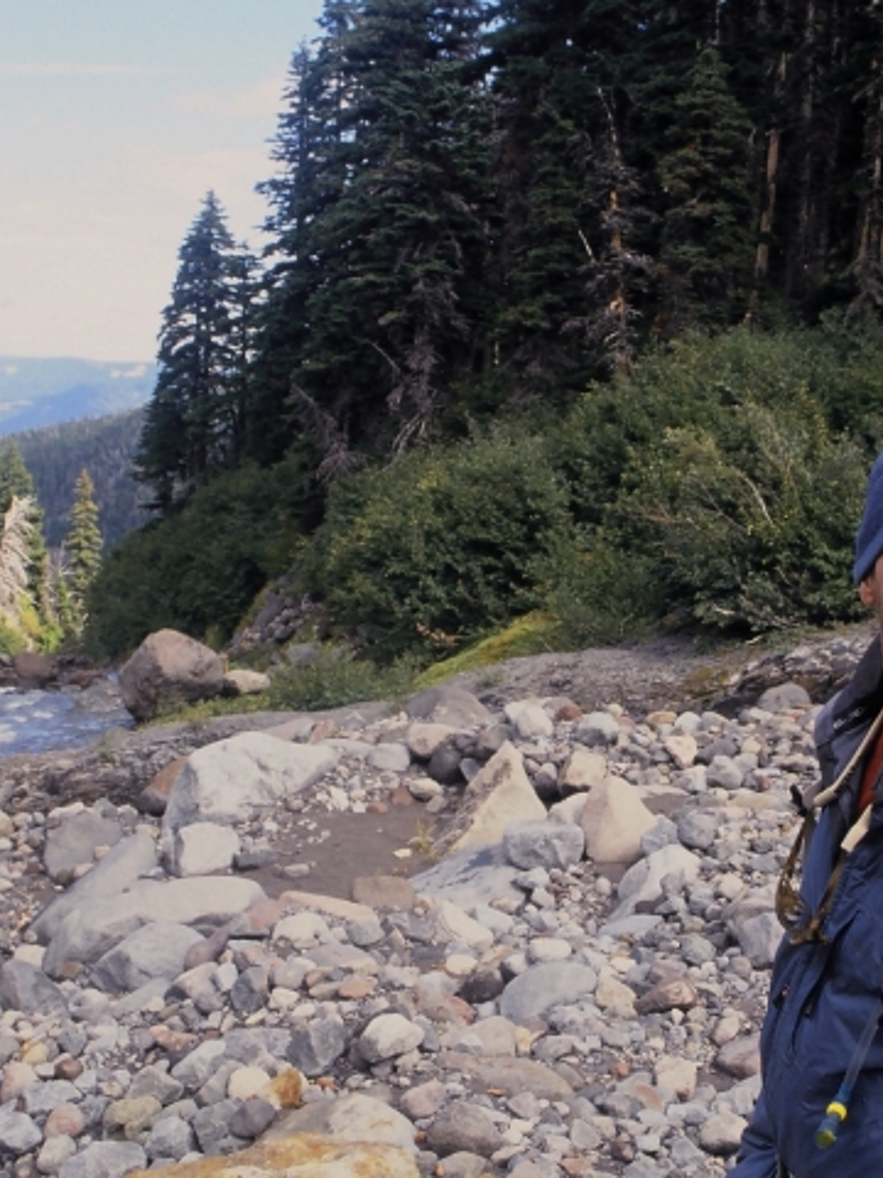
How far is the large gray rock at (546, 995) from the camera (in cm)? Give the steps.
Edges: (500, 1015), (588, 966)
True size ~ 40.8 cm
Size in the image = sqrt((588 - 500)**2 + (1015 - 966)**2) = 101 px
Focal length ~ 1230 px
Depth = focal length * true size / size in the image = 1230 * 40.8 / 101 = 496.9 cm
